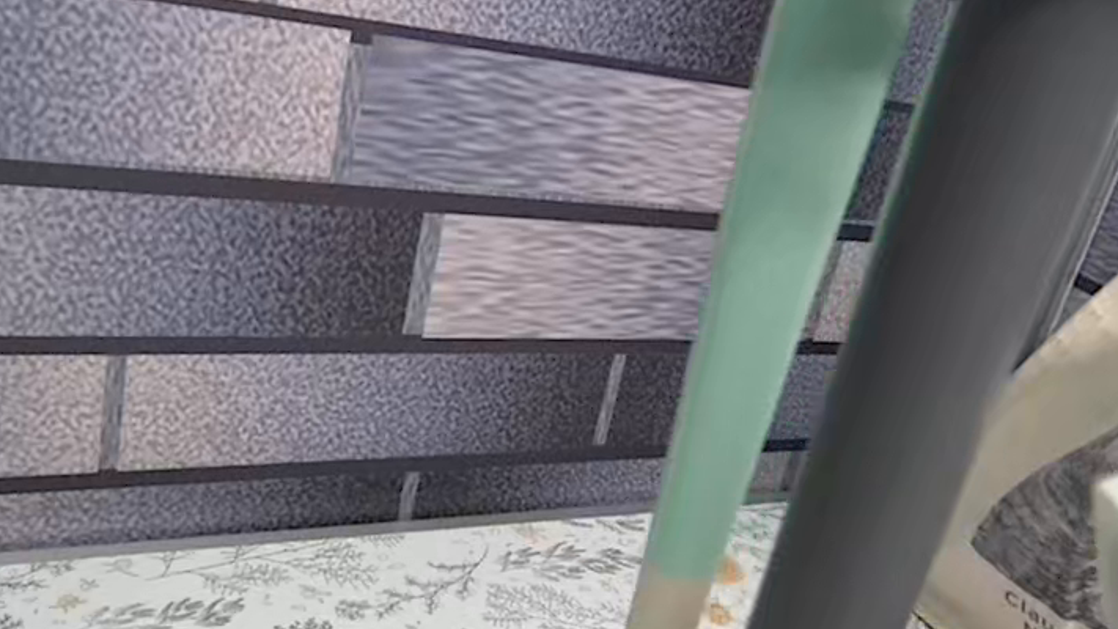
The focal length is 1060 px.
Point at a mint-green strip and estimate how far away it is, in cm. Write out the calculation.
Location: (805, 80)
Opposite edges: (733, 177), (843, 208)
Apparent size = sqrt((843 - 733)^2 + (208 - 177)^2) = 114 px
Real size ≈ 1.6 cm
Depth = focal length * real size / apparent size = 1060 * 1.6 / 114 = 14.9 cm
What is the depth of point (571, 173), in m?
0.688
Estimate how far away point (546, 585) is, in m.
0.672
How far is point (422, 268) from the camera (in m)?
0.669
